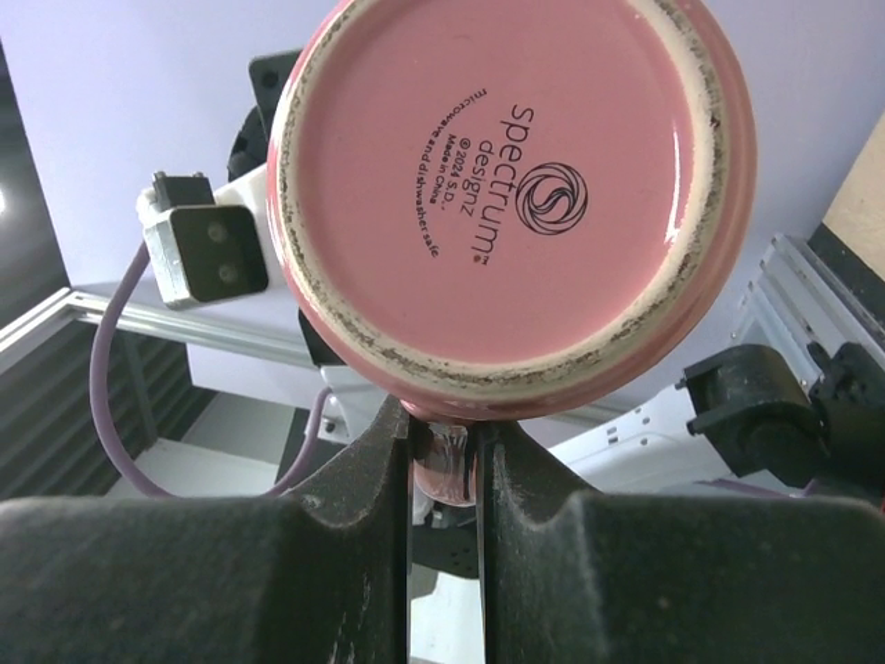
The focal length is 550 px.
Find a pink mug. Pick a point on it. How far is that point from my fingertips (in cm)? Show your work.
Where the fingertips would meet: at (447, 397), depth: about 15.0 cm
Pink mug: at (512, 180), depth: about 10.1 cm
Forward = object depth - fingertip depth = 10.1 - 15.0 = -4.9 cm
Right of the fingertips: about 1.2 cm
Down from the fingertips: about -4.5 cm
Total distance = sqrt(forward^2 + right^2 + down^2) = sqrt((-4.9)^2 + 1.2^2 + (-4.5)^2) = 6.8 cm
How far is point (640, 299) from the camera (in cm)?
9.4
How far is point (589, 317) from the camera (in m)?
0.096
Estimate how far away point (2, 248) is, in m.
2.055
